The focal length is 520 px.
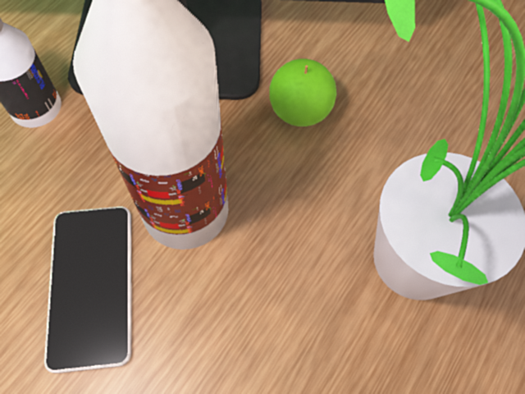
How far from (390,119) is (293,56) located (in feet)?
0.458

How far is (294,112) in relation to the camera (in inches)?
21.29

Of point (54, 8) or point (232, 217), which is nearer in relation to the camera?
point (232, 217)

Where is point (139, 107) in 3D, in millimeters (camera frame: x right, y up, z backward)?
(-73, 52, -308)

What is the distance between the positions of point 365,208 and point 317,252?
7.1 centimetres

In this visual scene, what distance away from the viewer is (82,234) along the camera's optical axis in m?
0.515

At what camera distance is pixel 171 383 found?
0.464 m

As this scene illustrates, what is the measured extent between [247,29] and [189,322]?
0.353 metres

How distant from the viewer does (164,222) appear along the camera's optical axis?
460 mm

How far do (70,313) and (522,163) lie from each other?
394 millimetres

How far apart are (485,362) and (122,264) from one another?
0.349m

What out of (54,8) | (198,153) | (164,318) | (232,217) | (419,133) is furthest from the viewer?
(54,8)

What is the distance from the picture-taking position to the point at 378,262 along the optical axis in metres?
0.489

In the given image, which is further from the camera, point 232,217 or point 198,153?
point 232,217

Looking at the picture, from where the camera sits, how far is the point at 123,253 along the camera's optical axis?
1.666 feet

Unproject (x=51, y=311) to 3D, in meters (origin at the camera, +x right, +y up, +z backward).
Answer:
(-0.194, -0.105, -0.482)

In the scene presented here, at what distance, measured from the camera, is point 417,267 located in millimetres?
404

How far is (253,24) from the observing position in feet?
2.089

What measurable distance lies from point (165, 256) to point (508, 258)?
1.007ft

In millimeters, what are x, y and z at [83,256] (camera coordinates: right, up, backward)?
(-173, -57, -505)

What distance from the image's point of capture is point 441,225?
42.0 centimetres

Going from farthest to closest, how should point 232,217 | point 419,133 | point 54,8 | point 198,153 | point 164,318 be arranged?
point 54,8 > point 419,133 > point 232,217 > point 164,318 > point 198,153

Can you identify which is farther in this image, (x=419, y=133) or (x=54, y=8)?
(x=54, y=8)
